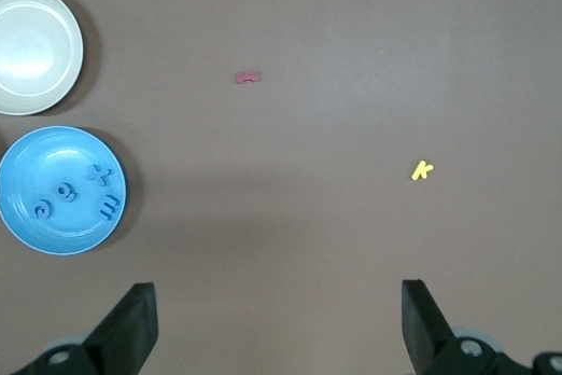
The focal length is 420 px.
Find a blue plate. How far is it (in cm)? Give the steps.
Pixel: (60, 184)
Edge pixels: (14, 144), (106, 236)
Size in the image = sqrt((106 - 14)^2 + (236 - 144)^2) = 130 px
Real size ≈ 19.7 cm
Depth = focal length * real size / size in the image = 420 * 19.7 / 130 = 63.6 cm
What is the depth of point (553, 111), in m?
0.653
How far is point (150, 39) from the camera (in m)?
0.643
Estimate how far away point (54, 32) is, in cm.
63.7
